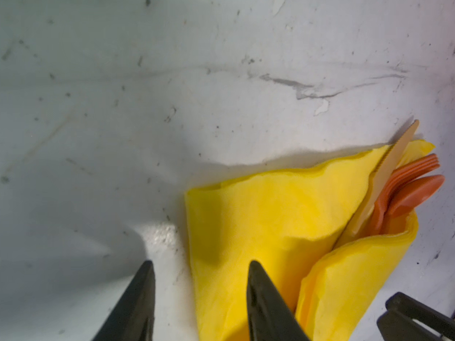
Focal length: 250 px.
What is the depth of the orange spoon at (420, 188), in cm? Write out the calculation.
True span ≈ 4.6 cm
Endpoints: (385, 213), (441, 175)
Apparent span = √((441 - 385)² + (213 - 175)²) = 68 px
Distance = focal length × true span / apparent span = 250 × 4.6 / 68 = 16.9 cm
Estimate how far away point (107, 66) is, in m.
0.076
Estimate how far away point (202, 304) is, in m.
0.111
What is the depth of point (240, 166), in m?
0.110
